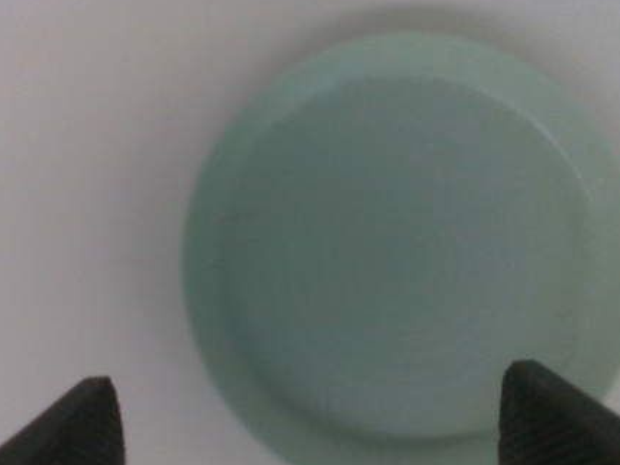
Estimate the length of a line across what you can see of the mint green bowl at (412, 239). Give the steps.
Physical size ≈ 19.4 cm
Edges: (232, 405), (585, 119)
Apparent size = √((585 − 232)² + (405 − 119)²) = 454 px
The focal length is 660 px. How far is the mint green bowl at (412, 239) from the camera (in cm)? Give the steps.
Distance = focal length × physical size ÷ apparent size = 660 × 19.4 ÷ 454 = 28.2 cm
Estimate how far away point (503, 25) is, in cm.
29.2
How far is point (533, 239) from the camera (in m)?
0.281
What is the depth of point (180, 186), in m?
0.277
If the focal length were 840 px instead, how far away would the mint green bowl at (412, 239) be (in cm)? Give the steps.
Distance = focal length × physical size ÷ apparent size = 840 × 19.4 ÷ 454 = 35.9 cm
